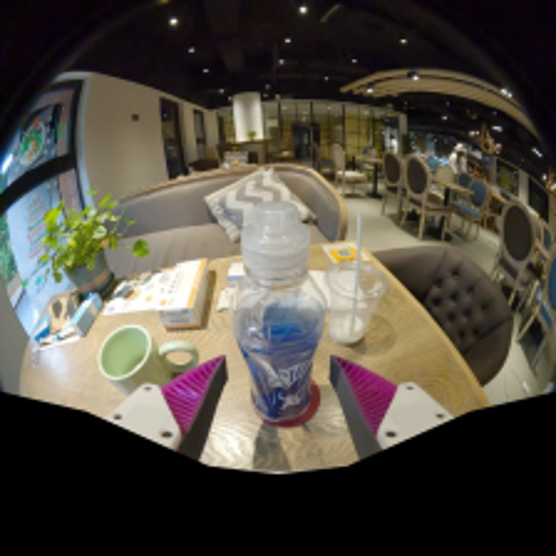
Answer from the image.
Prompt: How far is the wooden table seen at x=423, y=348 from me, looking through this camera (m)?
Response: about 0.288 m

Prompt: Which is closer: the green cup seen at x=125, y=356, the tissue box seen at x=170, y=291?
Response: the green cup

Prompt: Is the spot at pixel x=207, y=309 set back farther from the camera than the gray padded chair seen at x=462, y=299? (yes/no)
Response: no

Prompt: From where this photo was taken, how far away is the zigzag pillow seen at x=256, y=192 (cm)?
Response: about 113.5 cm

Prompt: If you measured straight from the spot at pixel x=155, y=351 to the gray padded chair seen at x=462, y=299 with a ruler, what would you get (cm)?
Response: about 85.2 cm

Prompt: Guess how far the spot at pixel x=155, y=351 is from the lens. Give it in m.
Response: about 0.238 m

